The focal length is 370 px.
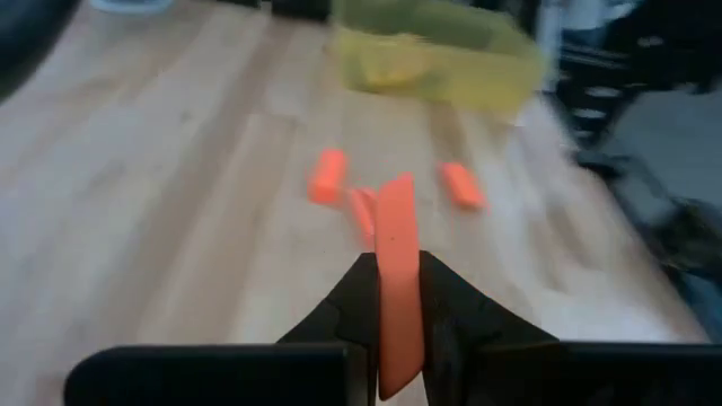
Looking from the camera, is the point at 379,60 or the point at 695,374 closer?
the point at 695,374

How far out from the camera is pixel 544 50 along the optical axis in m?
0.54

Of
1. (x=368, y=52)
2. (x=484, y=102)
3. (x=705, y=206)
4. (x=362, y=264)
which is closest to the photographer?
(x=362, y=264)

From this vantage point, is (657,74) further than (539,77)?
Yes

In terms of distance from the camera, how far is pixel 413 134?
1.280ft

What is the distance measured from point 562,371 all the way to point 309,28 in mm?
600

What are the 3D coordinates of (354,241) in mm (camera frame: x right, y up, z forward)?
(-6, -25, 270)

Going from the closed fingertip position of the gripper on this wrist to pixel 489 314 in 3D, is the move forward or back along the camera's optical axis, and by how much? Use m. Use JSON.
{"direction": "back", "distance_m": 0.041}

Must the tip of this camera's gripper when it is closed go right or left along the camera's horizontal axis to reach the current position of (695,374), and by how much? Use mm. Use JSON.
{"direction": "right", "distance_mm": 22}

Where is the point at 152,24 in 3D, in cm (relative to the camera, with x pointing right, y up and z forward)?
(-27.6, 24.0, 47.3)

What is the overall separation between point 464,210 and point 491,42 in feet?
1.21

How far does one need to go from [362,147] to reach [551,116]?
28.8 centimetres

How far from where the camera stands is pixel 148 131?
1.042 ft

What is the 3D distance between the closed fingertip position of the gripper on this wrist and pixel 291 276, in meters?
0.14

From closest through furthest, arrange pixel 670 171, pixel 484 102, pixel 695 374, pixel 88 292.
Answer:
pixel 695 374 → pixel 88 292 → pixel 484 102 → pixel 670 171

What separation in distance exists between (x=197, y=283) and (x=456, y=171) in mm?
232

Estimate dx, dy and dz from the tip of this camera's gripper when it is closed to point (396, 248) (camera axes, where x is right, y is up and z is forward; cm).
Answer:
(-0.1, 0.7, -0.7)

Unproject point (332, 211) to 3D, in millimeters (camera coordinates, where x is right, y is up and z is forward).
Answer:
(-25, -3, 288)

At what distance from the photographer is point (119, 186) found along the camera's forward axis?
10.53 inches

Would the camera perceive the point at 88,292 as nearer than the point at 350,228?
Yes

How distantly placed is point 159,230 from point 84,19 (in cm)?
38.0

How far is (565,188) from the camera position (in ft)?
1.21

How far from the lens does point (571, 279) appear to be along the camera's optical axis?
281mm

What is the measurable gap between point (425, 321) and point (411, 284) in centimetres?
1.0

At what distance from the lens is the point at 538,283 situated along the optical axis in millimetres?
272

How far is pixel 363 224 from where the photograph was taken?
10.71 inches

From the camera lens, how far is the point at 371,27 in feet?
1.79
